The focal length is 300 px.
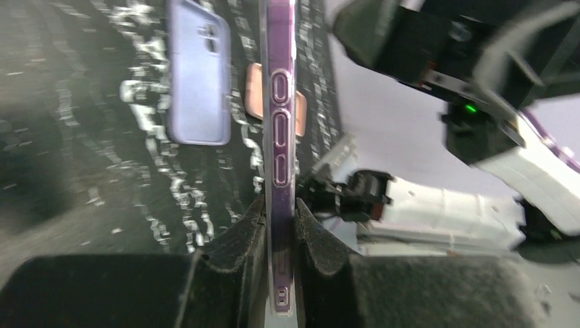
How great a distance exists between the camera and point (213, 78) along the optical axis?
0.349 m

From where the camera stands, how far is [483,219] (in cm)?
44.0

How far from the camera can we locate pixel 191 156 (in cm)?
32.4

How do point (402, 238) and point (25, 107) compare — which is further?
point (402, 238)

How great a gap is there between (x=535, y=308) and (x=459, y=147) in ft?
1.100

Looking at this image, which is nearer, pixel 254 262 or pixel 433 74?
pixel 254 262

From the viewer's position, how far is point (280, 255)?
0.110m

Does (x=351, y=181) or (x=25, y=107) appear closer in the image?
(x=25, y=107)

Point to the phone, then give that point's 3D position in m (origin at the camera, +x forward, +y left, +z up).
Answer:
[280,102], at (0.091, 0.001, 0.020)

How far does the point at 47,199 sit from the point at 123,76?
0.117 meters

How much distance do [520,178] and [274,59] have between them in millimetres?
388

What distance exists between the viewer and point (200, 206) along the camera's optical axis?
336 mm

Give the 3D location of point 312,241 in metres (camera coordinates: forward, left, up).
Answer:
(0.087, -0.008, -0.022)

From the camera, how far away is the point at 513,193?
0.668m

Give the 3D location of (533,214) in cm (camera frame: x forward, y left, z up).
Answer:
(41.9, -35.8, -6.9)

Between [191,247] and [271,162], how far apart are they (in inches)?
10.32

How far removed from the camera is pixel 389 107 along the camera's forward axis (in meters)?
0.722

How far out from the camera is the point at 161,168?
29.0 centimetres
